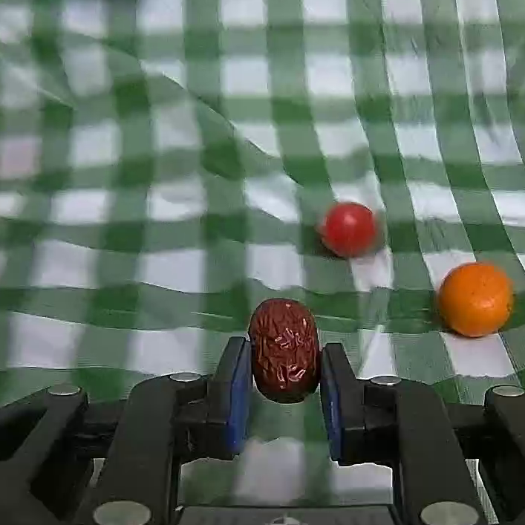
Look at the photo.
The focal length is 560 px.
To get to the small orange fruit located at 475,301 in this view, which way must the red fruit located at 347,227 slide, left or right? right
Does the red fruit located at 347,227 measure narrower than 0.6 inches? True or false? false
